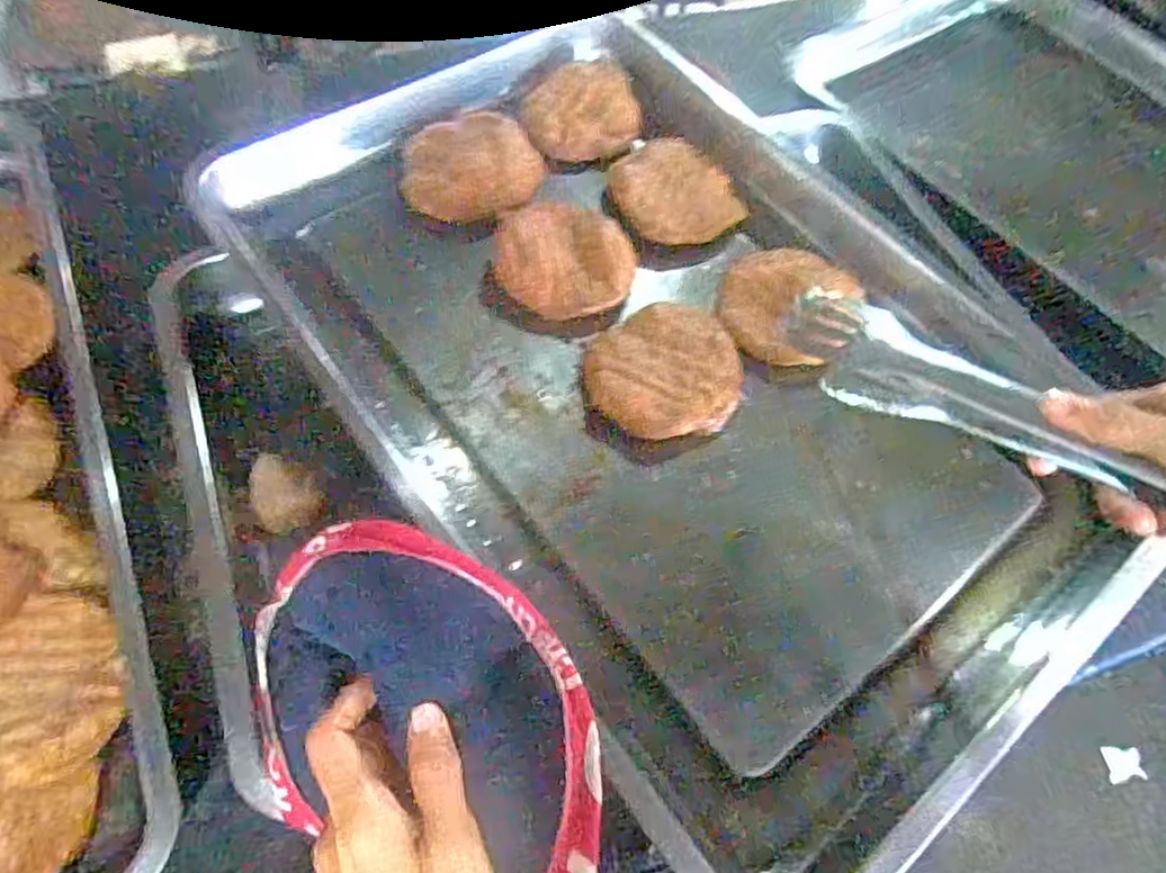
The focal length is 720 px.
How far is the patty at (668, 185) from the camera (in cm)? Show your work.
Edges: (645, 142), (711, 242)
Actual size ≈ 9.3 cm
Size in pixels = √((711 − 645)² + (242 − 142)²) = 120 px
Distance from the camera = focal length × actual size ÷ size in pixels = 720 × 9.3 ÷ 120 = 55.8 cm
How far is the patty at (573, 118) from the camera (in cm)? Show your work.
Edges: (518, 112), (642, 112)
Actual size ≈ 10.2 cm
Size in pixels = 642 − 518 = 124 px
Distance from the camera = focal length × actual size ÷ size in pixels = 720 × 10.2 ÷ 124 = 59.2 cm
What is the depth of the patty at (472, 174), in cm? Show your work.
Edges: (401, 166), (546, 166)
Actual size ≈ 11.2 cm
Size in pixels = 546 − 401 = 145 px
Distance from the camera = focal length × actual size ÷ size in pixels = 720 × 11.2 ÷ 145 = 55.6 cm
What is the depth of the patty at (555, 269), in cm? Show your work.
Edges: (490, 261), (638, 261)
Actual size ≈ 10.6 cm
Size in pixels = 638 − 490 = 148 px
Distance from the camera = focal length × actual size ÷ size in pixels = 720 × 10.6 ÷ 148 = 51.6 cm
